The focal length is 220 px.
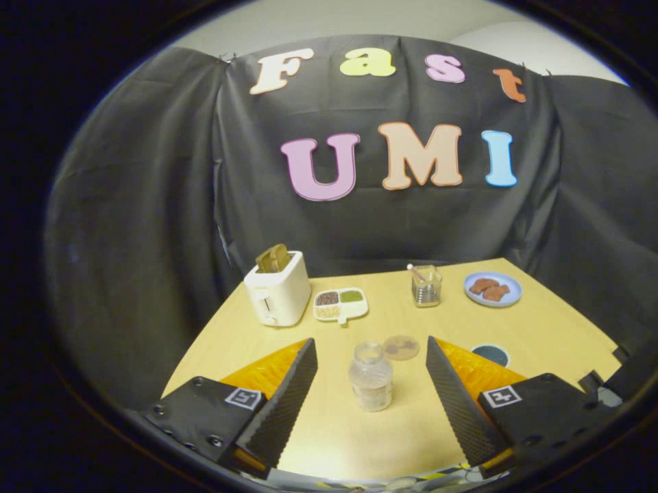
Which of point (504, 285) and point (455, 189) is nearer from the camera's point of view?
point (504, 285)

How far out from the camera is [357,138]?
77.8 centimetres

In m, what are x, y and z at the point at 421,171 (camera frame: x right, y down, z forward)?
(0.349, -0.349, 0.791)

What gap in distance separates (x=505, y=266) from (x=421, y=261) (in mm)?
373

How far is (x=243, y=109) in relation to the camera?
77.6 cm

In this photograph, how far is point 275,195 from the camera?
2.920 ft

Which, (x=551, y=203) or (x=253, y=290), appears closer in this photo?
(x=253, y=290)

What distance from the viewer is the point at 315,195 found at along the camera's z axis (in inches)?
34.44

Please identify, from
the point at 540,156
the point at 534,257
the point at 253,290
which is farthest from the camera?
the point at 534,257

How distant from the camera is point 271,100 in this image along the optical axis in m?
0.754

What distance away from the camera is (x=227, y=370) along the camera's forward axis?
1.368 feet

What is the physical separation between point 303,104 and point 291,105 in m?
0.050

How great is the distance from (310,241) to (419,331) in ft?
1.985

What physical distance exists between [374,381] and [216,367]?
0.411 m

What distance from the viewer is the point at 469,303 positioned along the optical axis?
548mm

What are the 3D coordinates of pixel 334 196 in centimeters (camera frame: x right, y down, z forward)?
(1.7, -22.4, 86.8)

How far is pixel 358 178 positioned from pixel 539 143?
3.260ft

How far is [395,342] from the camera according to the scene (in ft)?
1.534

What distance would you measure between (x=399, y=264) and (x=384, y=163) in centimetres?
49.1

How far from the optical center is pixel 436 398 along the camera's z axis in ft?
0.952

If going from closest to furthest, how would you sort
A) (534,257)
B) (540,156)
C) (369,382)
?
(369,382) < (540,156) < (534,257)

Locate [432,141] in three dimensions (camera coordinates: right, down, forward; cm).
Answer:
(38.9, -49.7, 74.2)
